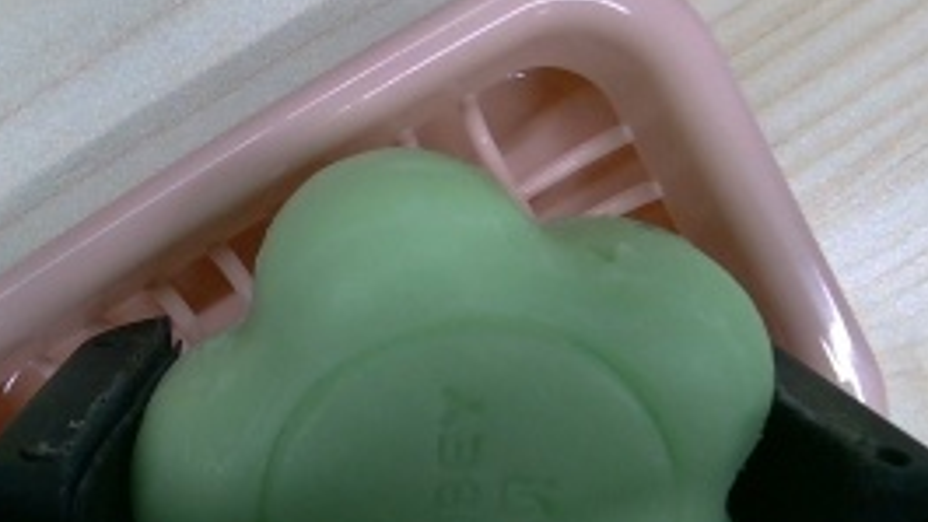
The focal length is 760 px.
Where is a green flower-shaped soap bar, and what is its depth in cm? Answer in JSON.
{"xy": [442, 453], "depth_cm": 6.7}
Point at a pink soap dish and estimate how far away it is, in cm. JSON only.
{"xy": [618, 152], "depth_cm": 11.0}
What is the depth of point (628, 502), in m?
0.068
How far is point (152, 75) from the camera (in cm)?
11.9
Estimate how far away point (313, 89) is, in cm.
9.1
